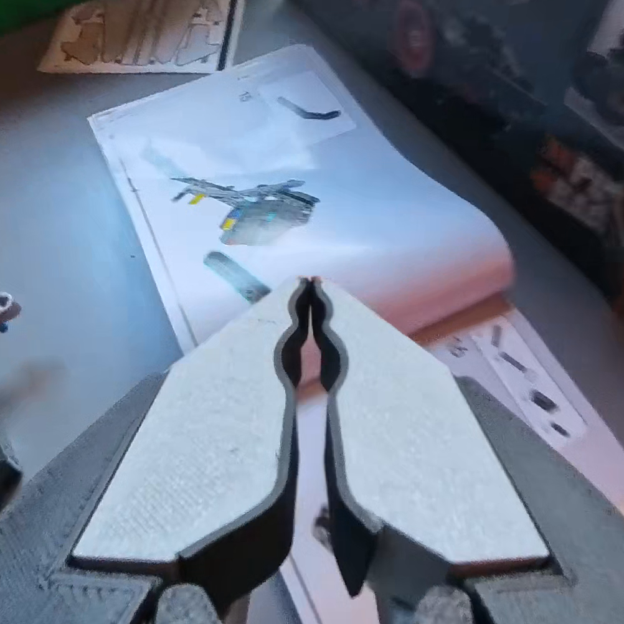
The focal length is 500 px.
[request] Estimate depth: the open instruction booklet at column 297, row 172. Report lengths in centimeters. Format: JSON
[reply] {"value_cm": 24.1}
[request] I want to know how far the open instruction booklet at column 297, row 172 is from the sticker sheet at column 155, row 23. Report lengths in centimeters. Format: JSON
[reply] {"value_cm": 15.2}
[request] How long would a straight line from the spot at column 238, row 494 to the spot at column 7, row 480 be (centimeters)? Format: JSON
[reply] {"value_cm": 15.1}
